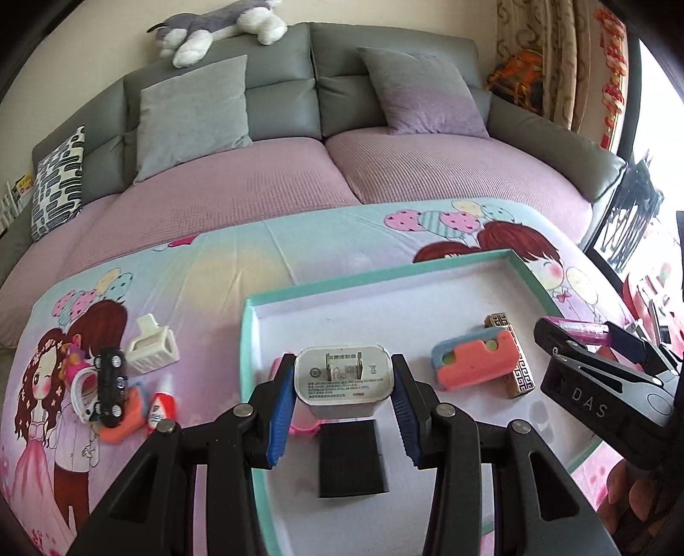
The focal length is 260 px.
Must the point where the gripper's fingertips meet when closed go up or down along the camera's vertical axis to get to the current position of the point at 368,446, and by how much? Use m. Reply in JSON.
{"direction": "down", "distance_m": 0.058}

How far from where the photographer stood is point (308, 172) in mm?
499

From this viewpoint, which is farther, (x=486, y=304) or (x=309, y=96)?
(x=309, y=96)

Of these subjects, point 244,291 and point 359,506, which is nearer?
point 359,506

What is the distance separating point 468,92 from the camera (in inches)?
26.09

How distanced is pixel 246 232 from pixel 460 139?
71.4 cm

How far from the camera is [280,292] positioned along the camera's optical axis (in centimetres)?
22.5

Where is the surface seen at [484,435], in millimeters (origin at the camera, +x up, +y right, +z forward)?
(-45, 47, 67)

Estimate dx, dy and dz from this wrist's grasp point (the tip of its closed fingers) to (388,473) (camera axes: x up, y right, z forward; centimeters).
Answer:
(-8.8, 3.3, 1.8)

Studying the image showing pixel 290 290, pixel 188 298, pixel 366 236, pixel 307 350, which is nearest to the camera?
pixel 307 350

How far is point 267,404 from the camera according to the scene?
8.2 cm

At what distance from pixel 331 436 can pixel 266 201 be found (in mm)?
388

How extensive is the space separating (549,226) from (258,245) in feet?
1.551

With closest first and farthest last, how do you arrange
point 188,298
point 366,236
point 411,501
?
point 411,501, point 188,298, point 366,236

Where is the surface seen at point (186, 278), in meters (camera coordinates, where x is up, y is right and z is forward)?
(0.020, -0.189, 0.283)

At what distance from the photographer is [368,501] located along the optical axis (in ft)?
0.446

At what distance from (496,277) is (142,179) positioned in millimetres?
907

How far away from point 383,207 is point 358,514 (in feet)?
1.223

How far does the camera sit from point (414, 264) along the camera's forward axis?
24.2 cm

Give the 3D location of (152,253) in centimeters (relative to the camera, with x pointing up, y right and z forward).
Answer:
(6.3, -29.0, 32.7)

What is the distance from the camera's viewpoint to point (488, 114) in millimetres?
801

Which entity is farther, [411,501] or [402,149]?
[402,149]

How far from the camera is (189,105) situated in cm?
54.1

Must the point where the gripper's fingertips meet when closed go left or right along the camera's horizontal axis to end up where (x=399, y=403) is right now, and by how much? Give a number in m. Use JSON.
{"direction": "right", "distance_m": 0.023}

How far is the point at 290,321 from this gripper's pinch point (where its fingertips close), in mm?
117

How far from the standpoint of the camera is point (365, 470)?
0.426ft

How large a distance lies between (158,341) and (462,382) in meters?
0.258
